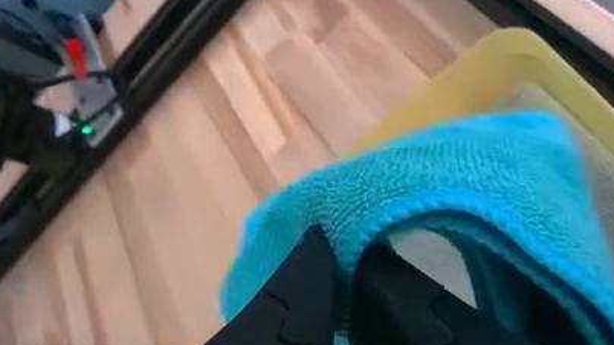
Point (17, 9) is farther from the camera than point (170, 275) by 46.8in.
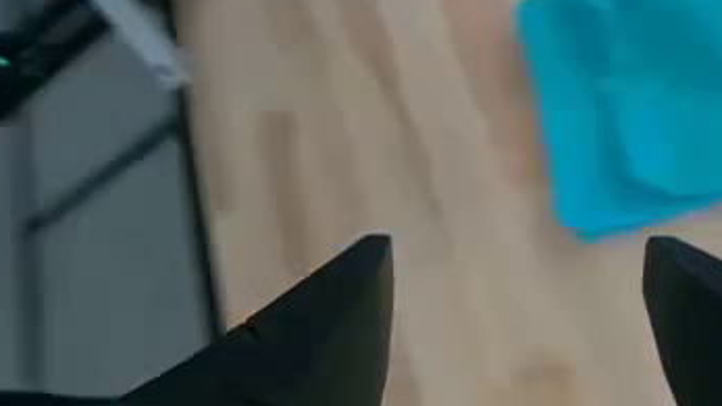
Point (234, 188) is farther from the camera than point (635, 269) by 7.8in.
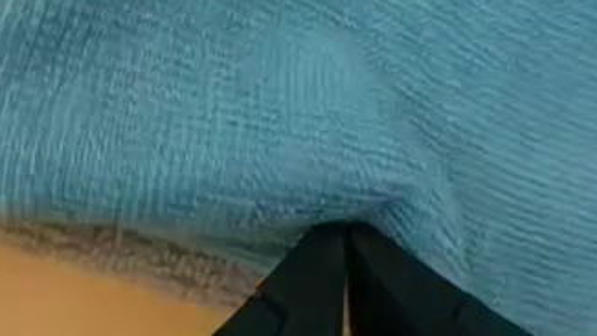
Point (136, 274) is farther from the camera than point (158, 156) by 1.5in.
